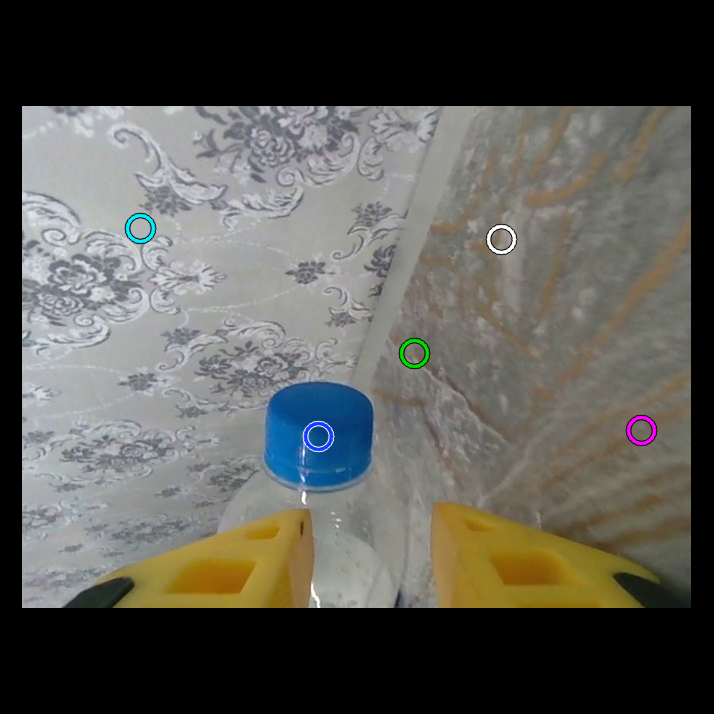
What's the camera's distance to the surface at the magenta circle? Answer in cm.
6.3
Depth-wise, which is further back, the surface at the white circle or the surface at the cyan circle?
surface at the cyan circle
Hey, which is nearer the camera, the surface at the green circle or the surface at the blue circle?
surface at the blue circle
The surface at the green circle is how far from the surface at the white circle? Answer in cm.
4.7
